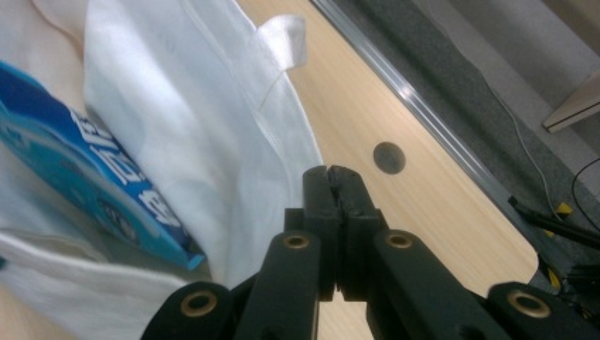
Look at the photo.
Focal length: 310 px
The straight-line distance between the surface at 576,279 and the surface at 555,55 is 1.16 metres.
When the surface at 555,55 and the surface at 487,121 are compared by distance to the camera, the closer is the surface at 487,121.
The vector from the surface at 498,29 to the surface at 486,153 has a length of 0.77 metres.
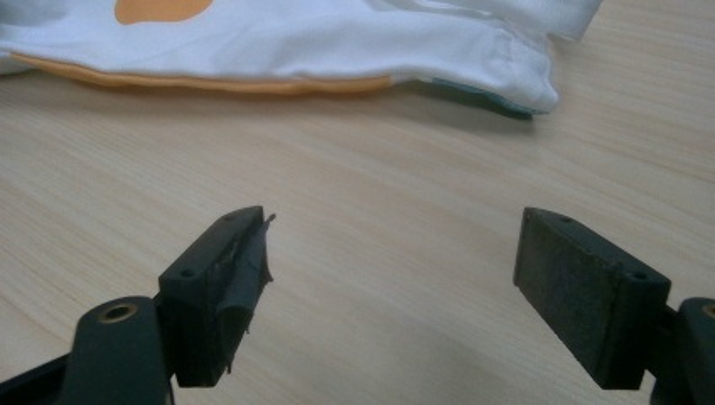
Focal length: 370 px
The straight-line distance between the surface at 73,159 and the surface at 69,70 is 0.06 metres.
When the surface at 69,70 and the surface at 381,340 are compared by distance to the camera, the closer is the surface at 381,340.
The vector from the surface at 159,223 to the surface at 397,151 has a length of 0.12 metres.
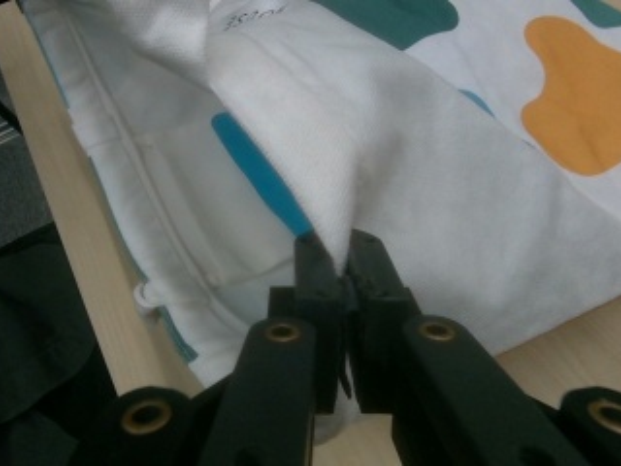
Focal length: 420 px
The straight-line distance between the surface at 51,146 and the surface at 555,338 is 0.40 metres.
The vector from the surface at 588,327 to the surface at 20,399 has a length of 0.40 metres.
